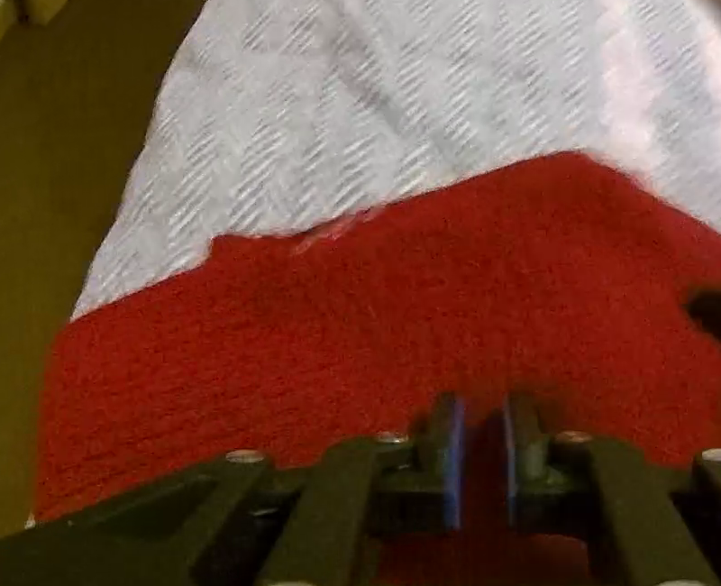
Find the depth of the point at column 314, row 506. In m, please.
0.084 m
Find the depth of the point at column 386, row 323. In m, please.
0.179 m
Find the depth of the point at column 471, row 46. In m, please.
0.378 m
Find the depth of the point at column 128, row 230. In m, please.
0.310 m
